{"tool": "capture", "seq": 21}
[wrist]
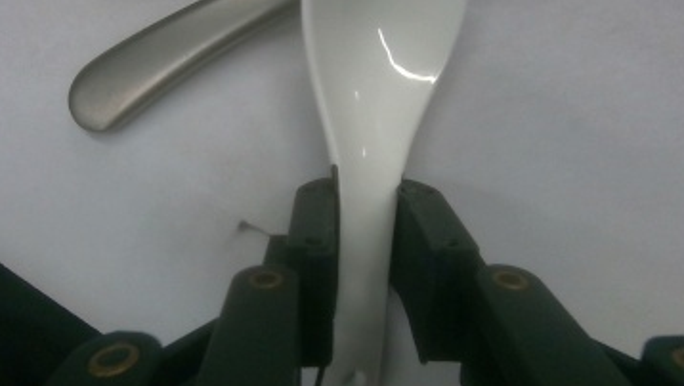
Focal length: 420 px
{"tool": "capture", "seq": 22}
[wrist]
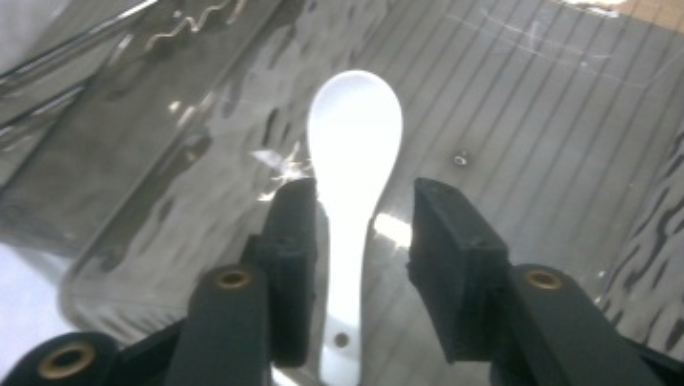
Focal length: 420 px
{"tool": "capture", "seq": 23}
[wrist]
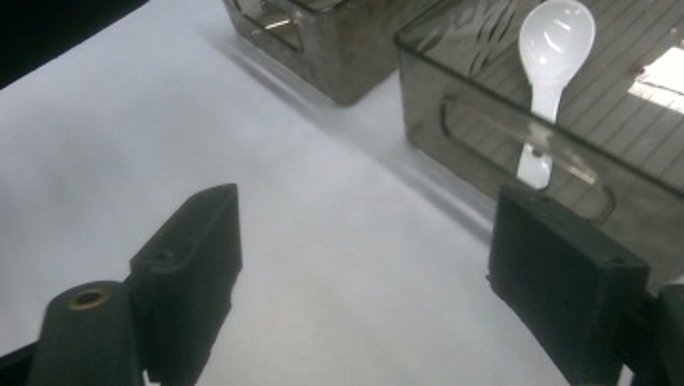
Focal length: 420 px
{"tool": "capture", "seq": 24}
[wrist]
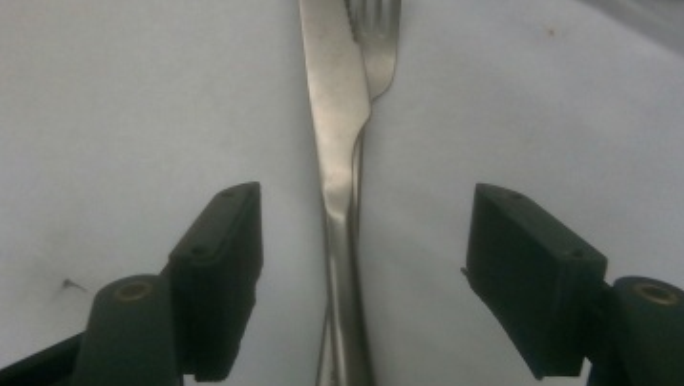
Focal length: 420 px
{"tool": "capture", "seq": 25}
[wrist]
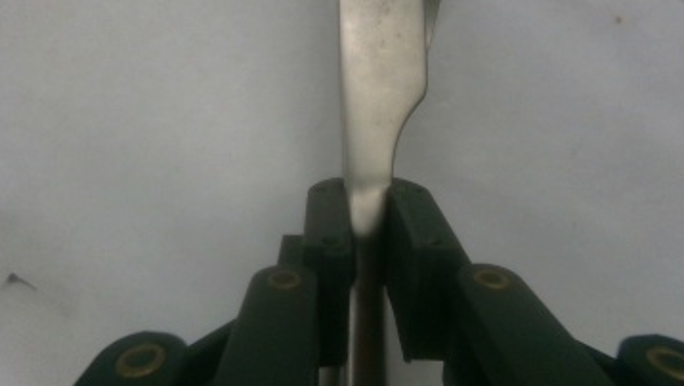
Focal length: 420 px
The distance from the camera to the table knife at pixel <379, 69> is 3.6 inches.
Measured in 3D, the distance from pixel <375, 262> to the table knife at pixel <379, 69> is 1.7 inches.
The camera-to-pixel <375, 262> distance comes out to 3.6 inches.
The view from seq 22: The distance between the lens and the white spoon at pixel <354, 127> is 7.4 inches.
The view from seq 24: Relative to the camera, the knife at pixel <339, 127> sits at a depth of 6.1 inches.
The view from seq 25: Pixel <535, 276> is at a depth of 5.0 inches.
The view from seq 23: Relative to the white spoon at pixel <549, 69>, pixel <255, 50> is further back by 3.4 inches.
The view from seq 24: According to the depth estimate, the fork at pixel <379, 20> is 6.3 inches from the camera.
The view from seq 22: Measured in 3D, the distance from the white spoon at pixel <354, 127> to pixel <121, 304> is 4.6 inches.
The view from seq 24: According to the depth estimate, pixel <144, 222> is 5.9 inches from the camera.
